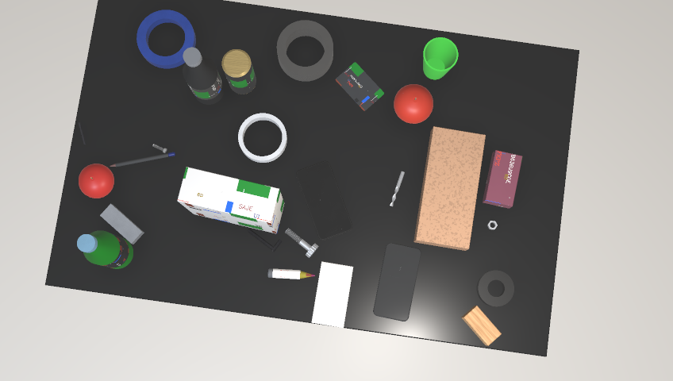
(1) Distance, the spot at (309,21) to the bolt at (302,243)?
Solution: approx. 43 centimeters
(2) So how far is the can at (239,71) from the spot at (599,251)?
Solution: approx. 120 centimeters
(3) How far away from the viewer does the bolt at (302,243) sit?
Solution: approx. 172 centimeters
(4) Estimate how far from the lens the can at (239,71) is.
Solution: approx. 165 centimeters
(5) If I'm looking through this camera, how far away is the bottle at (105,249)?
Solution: approx. 157 centimeters
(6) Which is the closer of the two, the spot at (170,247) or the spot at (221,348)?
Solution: the spot at (170,247)
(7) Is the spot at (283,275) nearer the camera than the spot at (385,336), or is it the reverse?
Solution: the spot at (283,275)
